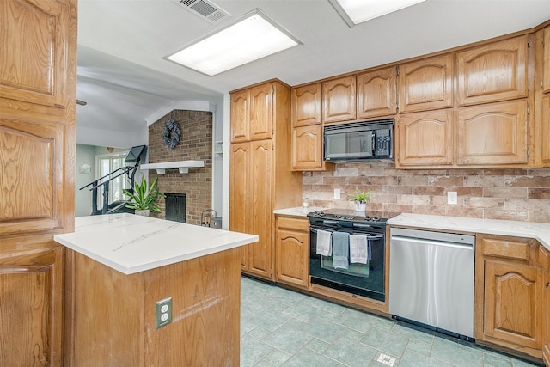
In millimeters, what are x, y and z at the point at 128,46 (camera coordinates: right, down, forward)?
(-1332, -1242, 2506)

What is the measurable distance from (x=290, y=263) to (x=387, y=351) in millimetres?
1313

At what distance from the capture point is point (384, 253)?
2.47 meters

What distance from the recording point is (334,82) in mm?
3119

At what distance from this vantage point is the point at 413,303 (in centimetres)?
232

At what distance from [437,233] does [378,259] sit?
551mm

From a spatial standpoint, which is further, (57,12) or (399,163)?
(399,163)

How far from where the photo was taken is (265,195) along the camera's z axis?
10.9 feet

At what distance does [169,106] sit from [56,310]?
4747 millimetres

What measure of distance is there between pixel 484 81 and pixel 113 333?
122 inches

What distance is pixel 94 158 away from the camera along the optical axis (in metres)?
8.88

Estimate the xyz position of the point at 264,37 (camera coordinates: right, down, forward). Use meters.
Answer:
(-0.09, -1.23, 2.33)

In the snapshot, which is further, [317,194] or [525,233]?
[317,194]

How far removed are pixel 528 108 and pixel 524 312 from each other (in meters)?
1.52

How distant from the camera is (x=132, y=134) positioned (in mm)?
7438

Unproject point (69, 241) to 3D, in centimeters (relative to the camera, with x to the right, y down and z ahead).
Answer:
(-106, 30, 142)

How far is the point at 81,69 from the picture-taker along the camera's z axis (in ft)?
11.3

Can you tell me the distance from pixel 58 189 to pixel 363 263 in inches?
94.5

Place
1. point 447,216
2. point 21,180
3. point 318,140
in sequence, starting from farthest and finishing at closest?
point 318,140 → point 447,216 → point 21,180

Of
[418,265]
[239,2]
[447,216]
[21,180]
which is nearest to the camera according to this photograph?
[21,180]

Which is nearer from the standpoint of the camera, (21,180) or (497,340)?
(21,180)

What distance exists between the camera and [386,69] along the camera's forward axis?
278cm

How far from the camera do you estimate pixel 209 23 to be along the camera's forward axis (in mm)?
2117
